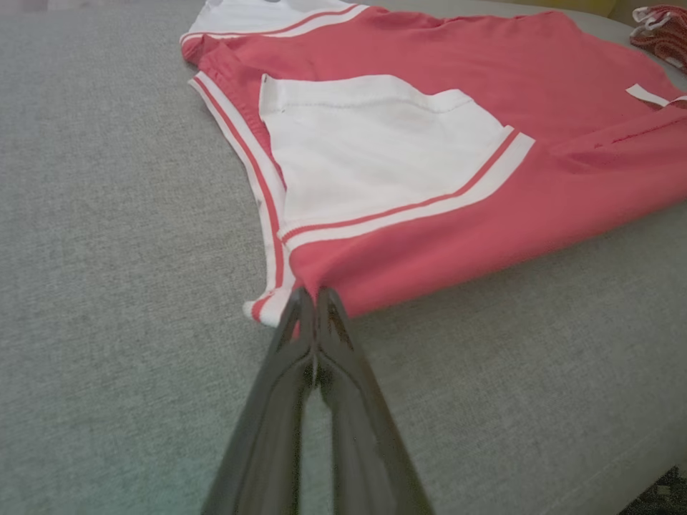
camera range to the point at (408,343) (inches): 5.4
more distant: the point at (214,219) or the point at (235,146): point at (235,146)
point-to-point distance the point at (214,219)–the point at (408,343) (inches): 3.8
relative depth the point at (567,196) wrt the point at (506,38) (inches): -5.4
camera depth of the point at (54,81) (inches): 7.5
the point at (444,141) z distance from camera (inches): 8.0
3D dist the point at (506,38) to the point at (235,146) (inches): 11.0
